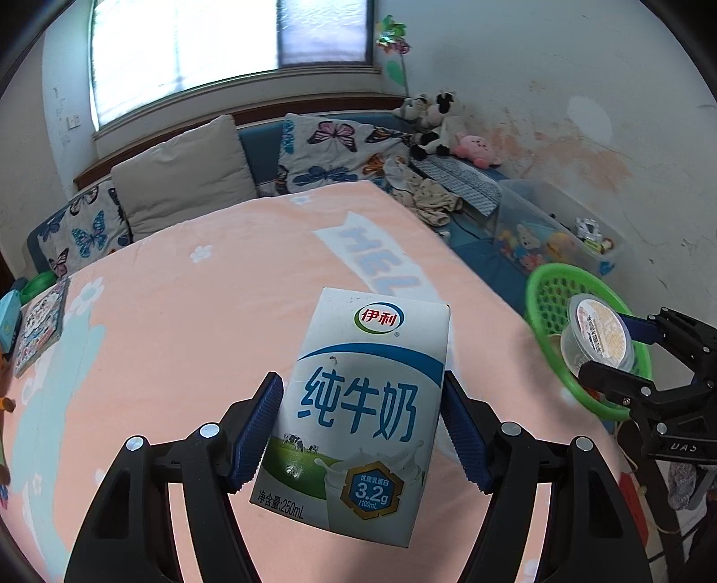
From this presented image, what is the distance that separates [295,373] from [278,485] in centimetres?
4.8

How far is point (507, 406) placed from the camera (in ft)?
0.724

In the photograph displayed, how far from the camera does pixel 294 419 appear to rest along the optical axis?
100mm

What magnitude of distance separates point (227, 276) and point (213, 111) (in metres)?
1.682

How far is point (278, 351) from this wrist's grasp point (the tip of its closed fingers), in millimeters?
156

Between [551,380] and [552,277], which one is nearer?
[551,380]

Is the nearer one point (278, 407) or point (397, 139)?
point (278, 407)

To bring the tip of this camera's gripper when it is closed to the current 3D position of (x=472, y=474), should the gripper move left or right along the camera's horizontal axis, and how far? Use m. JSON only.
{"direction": "right", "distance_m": 0.037}

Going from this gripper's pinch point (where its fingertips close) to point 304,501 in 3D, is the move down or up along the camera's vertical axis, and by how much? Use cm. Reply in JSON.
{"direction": "down", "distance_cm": 3.7}

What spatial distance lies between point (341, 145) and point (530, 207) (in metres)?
0.785

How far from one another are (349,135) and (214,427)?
4.010 feet

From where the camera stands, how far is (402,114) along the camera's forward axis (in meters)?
1.133

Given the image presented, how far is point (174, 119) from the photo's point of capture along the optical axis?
116.2 centimetres

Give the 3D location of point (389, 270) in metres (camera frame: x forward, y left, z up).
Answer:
(0.351, -0.041, 0.044)

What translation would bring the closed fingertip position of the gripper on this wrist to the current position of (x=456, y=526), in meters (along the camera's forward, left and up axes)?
(0.021, -0.077, -0.135)

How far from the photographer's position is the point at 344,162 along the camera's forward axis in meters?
1.049

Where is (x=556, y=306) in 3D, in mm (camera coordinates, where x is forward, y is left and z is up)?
(405, -359, -3)

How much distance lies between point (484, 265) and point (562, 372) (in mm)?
656

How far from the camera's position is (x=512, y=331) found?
0.280 meters

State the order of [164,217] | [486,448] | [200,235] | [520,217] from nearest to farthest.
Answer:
[486,448]
[200,235]
[520,217]
[164,217]

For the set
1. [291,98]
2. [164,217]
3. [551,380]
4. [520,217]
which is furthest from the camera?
[291,98]

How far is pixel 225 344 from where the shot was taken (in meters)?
0.267

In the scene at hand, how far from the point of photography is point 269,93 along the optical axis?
52.70 inches

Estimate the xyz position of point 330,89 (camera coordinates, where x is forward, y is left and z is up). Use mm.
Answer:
(1460, 186, 1481)

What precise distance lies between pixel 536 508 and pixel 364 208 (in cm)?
48.3

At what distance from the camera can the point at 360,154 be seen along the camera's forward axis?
41.62 inches

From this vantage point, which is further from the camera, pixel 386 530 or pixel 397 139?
pixel 397 139
